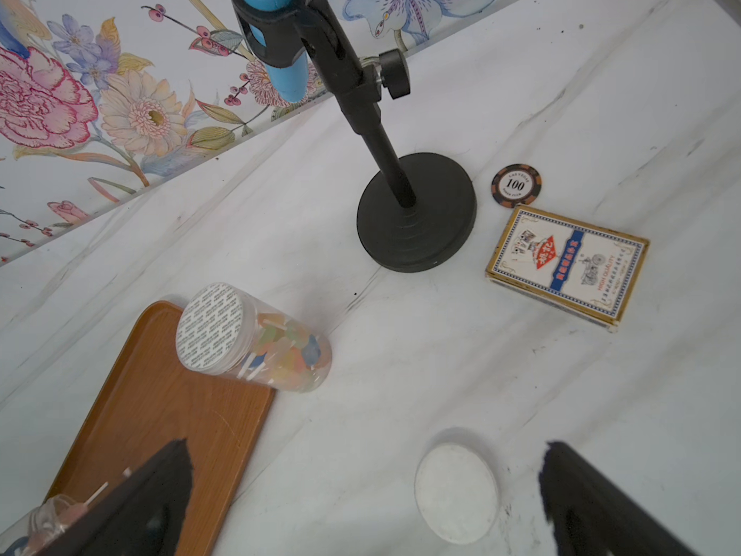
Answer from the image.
Q1. Taking the round pale lid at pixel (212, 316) as the reference, is the wooden tray at pixel (159, 403) closer or farther from the camera's point of view?
A1. farther

Q2. Which way does the round pale lid have to go in the picture to reach the wooden tray at pixel (159, 403)? Up or down?
A2. down

Q3. which way do i move the gripper sideways to get away from the wooden tray at pixel (159, 403)?
A3. right

